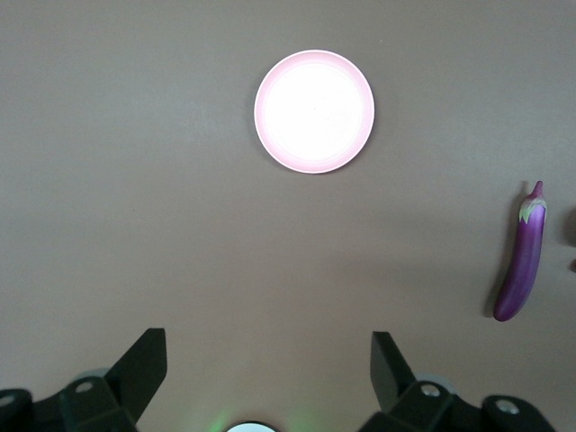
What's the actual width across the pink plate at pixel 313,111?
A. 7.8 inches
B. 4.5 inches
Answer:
A.
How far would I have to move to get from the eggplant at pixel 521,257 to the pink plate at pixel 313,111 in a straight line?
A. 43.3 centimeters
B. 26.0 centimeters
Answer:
A.
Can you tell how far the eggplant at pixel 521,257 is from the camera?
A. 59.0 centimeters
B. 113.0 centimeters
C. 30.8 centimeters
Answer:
A.
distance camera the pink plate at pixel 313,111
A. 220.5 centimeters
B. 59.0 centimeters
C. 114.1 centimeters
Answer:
B.
